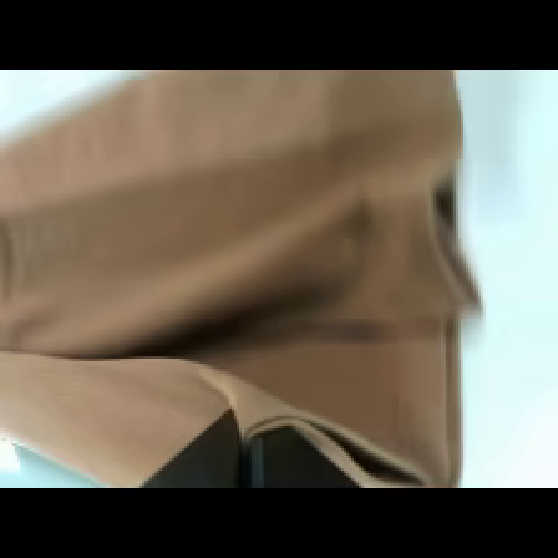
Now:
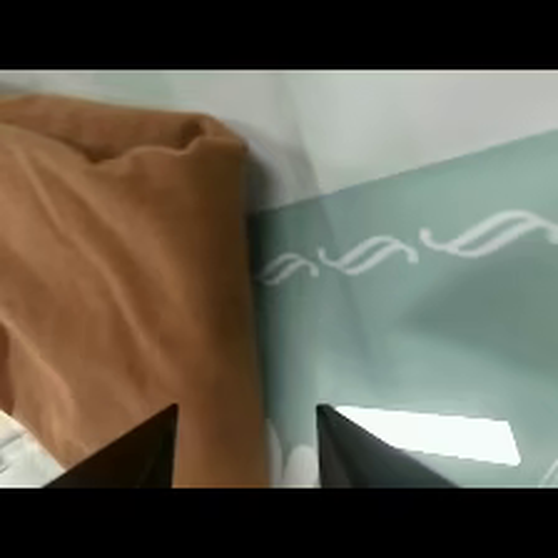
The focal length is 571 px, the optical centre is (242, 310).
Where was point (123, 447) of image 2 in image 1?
on the gripper
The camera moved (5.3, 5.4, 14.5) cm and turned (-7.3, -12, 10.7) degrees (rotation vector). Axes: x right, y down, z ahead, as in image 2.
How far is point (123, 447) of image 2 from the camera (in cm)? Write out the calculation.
Match in image 1: it moves with the camera, so can't triangulate
Depth ≈ 15.4 cm
